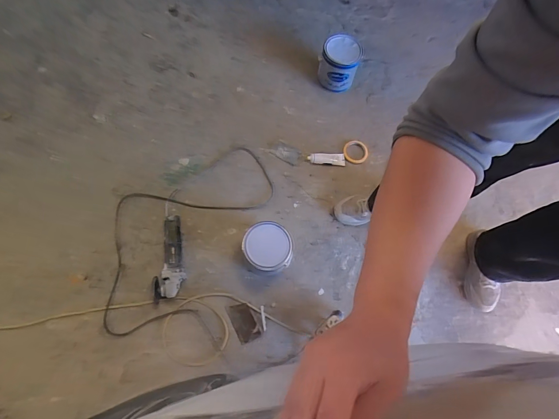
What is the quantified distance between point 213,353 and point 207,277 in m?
0.244

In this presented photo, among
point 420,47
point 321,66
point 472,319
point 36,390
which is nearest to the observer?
point 36,390

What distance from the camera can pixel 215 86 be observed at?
134.2 centimetres

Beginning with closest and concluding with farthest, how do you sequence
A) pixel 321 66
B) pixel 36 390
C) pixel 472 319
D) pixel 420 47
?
pixel 36 390, pixel 472 319, pixel 321 66, pixel 420 47

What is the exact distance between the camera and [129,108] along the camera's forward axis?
126.2 cm

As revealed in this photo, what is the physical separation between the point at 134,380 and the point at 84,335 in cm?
21.9

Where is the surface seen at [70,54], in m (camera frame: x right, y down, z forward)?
(-0.909, -0.674, 1.334)

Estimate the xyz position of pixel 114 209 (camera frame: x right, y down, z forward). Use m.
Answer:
(-0.616, -0.001, 1.148)

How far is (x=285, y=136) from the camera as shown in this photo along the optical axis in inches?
49.39

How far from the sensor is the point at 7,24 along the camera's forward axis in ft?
4.424

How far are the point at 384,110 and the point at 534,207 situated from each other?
0.689m

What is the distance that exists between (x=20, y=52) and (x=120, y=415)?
1496 millimetres

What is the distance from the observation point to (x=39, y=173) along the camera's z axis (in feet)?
3.843

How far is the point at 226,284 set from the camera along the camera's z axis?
3.502 feet

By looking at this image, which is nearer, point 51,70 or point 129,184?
point 129,184

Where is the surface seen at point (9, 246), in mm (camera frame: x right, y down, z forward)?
(-937, 130, 1066)

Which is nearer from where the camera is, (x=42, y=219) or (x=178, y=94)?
(x=42, y=219)

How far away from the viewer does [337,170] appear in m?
1.226

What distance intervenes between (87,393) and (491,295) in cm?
135.6

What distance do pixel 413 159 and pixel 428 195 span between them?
41 millimetres

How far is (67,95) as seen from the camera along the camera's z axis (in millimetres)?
1281

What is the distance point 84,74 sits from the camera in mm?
1308

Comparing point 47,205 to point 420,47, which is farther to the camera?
point 420,47
